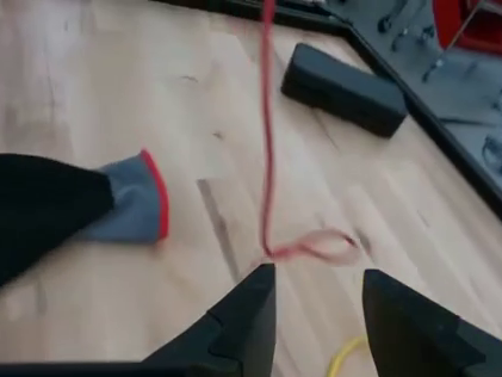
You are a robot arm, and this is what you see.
Question: From the camera's angle, does the glove head right if it's pushed at the black block @ 346,87?
Answer: yes

Question: In the camera's view, should the gripper head right or left to get from the black block @ 346,87 to the glove?
Answer: left

Question: If a torch held at the camera lights two identical objects, which ends up lit more strongly, the black block @ 346,87 or the glove?
Answer: the glove

